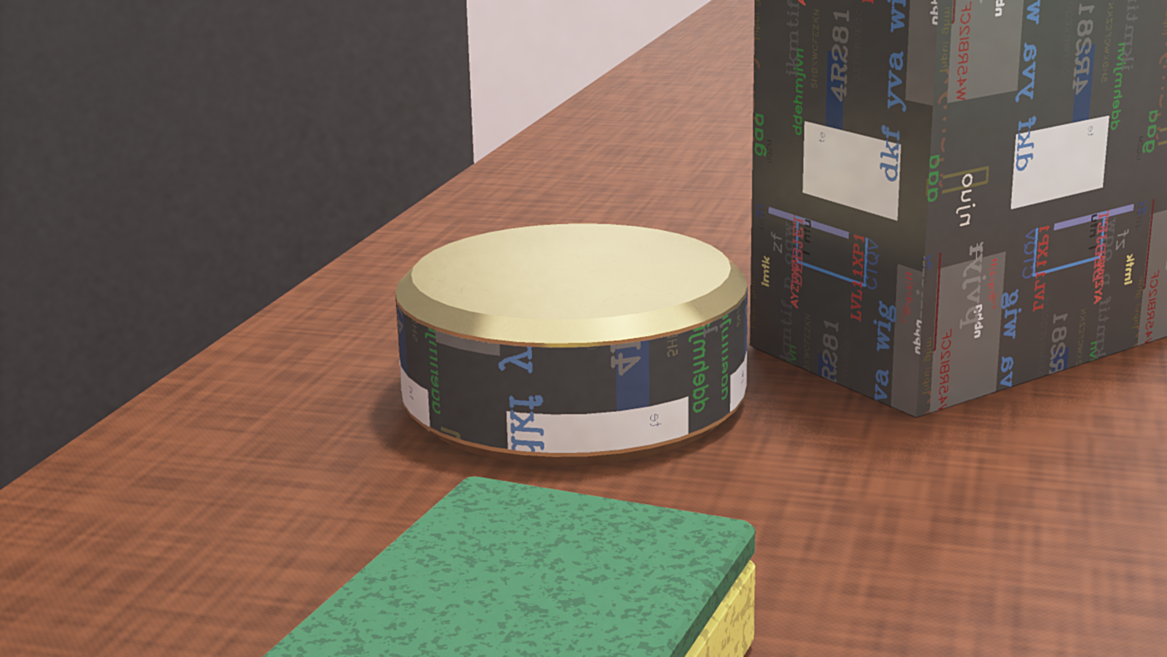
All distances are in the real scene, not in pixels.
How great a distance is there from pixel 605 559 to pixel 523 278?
0.123m

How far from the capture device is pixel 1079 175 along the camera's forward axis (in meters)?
0.386

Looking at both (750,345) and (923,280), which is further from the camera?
(750,345)

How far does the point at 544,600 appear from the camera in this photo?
0.249 m

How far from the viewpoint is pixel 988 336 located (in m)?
0.383

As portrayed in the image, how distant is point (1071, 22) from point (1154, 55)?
0.034m

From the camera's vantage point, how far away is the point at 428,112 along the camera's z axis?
1182 millimetres

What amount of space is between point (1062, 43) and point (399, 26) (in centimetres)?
79.9

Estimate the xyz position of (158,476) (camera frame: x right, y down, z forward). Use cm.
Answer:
(-9.6, 3.3, 35.5)

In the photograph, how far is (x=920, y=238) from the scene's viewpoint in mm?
363

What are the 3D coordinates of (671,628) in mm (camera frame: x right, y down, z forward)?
(13, 46, 241)

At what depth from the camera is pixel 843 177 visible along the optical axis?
1.248 ft

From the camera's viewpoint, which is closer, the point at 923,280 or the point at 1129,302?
the point at 923,280

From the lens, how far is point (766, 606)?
29.5 centimetres

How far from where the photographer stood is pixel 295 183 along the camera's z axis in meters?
0.976

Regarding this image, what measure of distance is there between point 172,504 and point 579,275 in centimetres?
10.7

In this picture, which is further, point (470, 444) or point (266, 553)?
point (470, 444)
